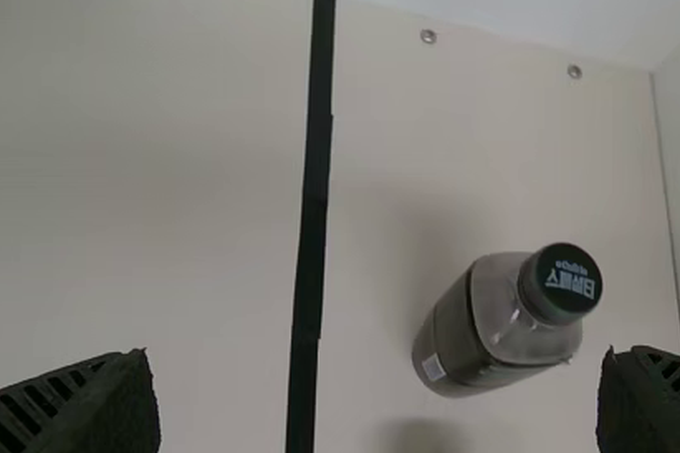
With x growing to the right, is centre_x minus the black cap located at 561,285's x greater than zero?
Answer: No.
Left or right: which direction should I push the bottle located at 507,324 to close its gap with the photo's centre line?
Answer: Left.
